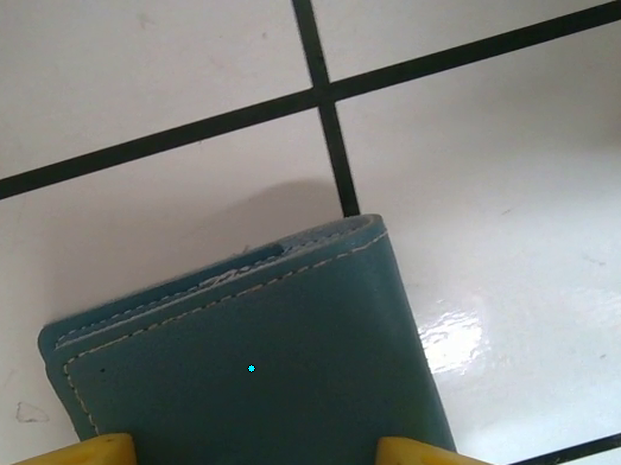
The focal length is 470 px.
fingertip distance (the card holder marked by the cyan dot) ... 1.9 centimeters
